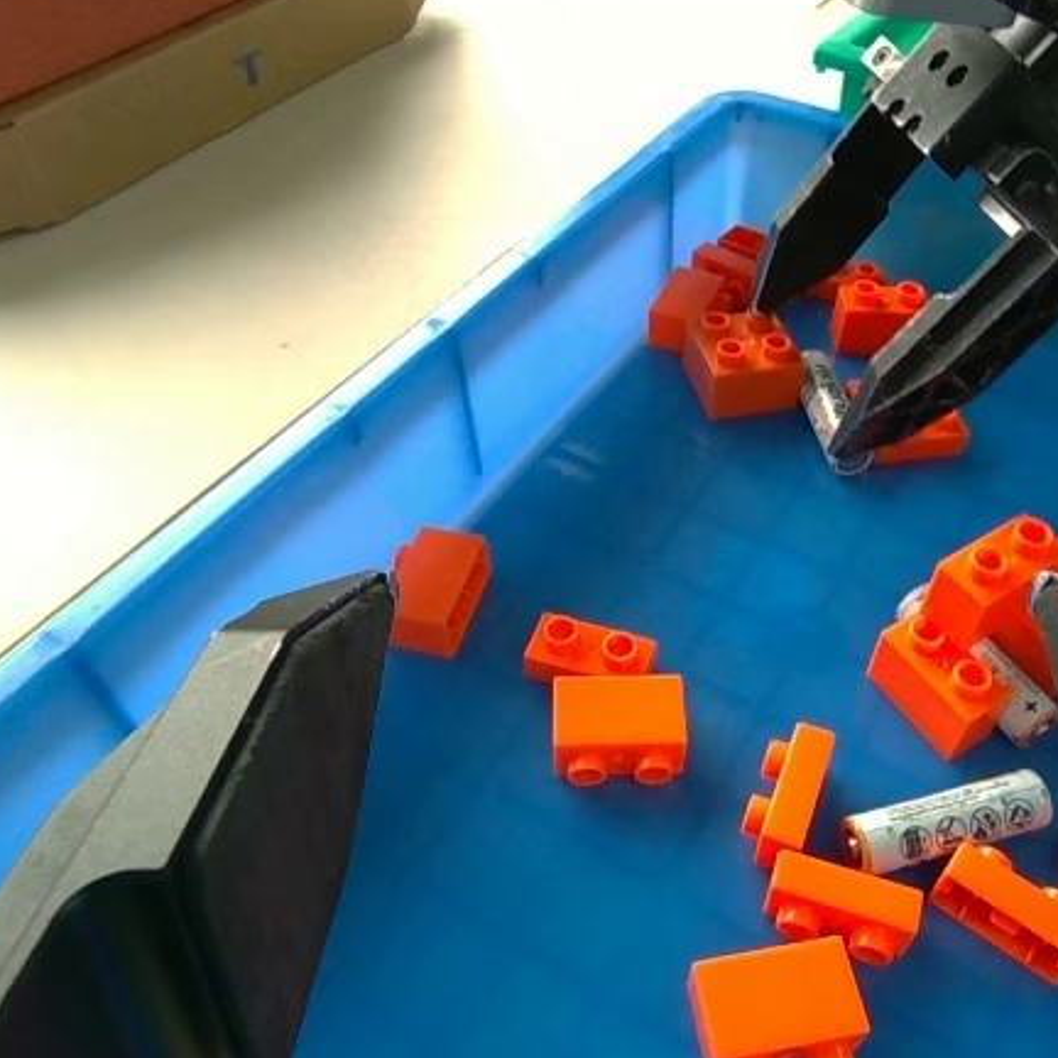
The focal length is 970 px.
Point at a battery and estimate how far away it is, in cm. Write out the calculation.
Location: (909, 833)
Opposite edges: (848, 849), (1049, 796)
Size in the image = √((1049 - 848)² + (849 - 796)²) = 208 px
Actual size ≈ 4.4 cm
Depth = focal length × actual size / size in the image = 970 × 4.4 / 208 = 20.5 cm
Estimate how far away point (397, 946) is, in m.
0.193
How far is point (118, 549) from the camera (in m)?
0.260
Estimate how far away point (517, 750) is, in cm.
22.5
